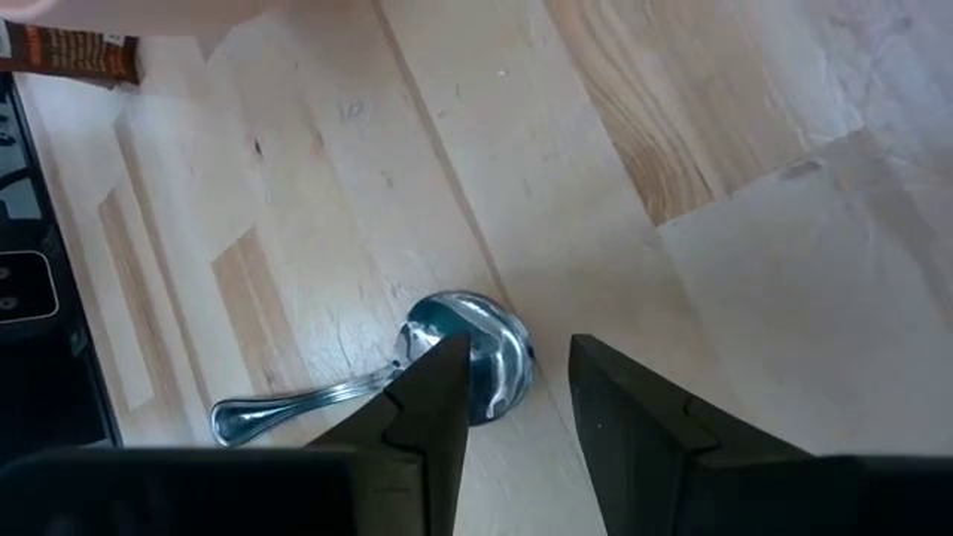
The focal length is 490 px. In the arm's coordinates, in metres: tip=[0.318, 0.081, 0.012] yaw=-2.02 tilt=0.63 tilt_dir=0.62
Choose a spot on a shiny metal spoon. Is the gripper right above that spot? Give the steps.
Shiny metal spoon: pixel (451, 313)
Where the gripper would land: (564, 333)
Error right in the image ≈ -0.029 m
Error up in the image ≈ 0.004 m
Image right, in the arm's axes = (cos(yaw), sin(yaw)) = (cos(-2.02), sin(-2.02)) = (-0.434, -0.901)
Image up, in the arm's axes = (-sin(yaw), cos(yaw)) = (0.901, -0.434)
Move = error right × image right + error up × image up = -0.029 × (-0.434, -0.901) + 0.004 × (0.901, -0.434) = (0.016, 0.024) m
Goal = tip + move = (0.318, 0.081) + (0.016, 0.024) = (0.334, 0.105) m
Distance to move = √(0.016² + 0.024²) = 0.029 m
Lined up (within 0.02 m)? 0.029 ≥ 0.02, so no
